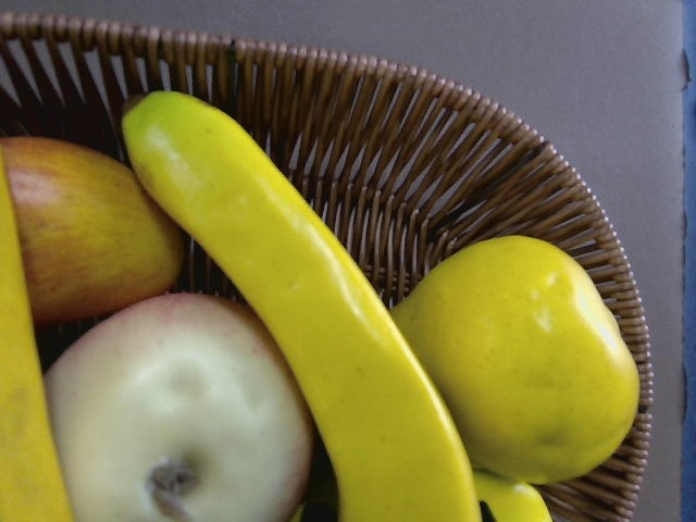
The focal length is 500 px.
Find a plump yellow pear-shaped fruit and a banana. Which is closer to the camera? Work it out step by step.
Plump yellow pear-shaped fruit: at (508, 325), depth ≈ 14.0 cm
Banana: at (397, 456), depth ≈ 11.7 cm
Comparison: 11.7 < 14.0
Closer to the camera: banana
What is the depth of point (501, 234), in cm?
19.5
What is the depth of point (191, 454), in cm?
11.4
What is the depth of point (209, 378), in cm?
11.7
